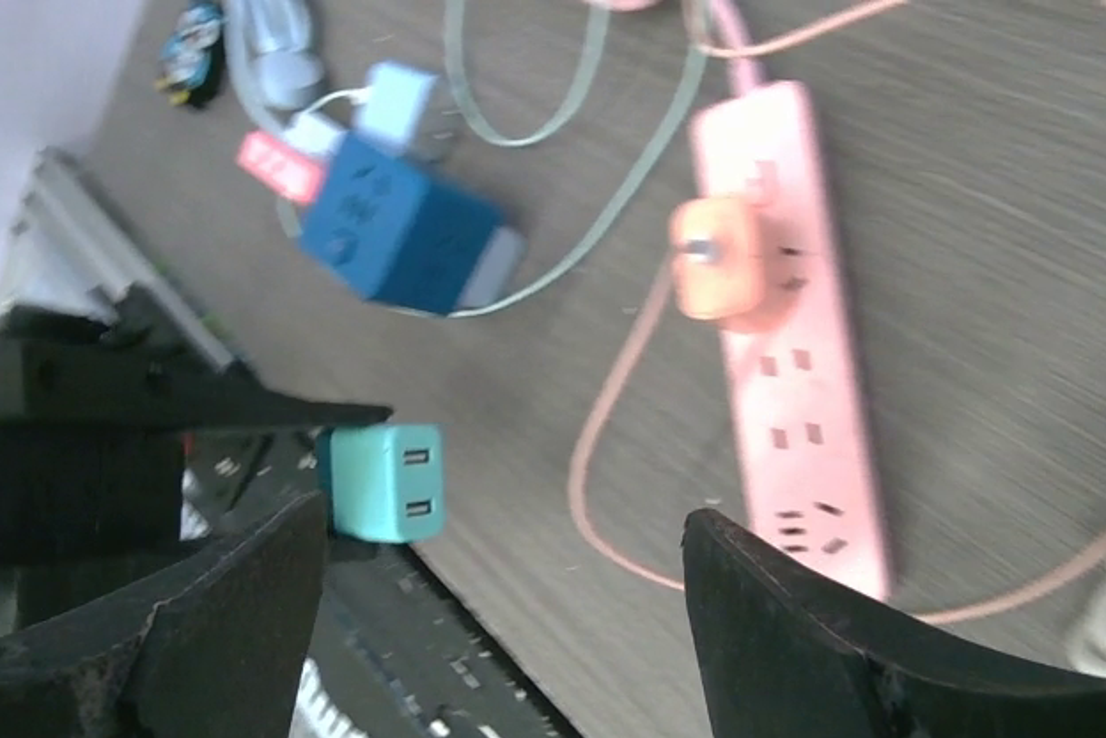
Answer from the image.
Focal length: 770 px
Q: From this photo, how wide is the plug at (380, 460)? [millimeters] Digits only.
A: 44
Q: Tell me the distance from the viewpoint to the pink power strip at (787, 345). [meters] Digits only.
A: 0.290
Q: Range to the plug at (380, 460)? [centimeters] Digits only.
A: 26.2
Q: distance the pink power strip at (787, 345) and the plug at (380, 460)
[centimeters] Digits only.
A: 15.8
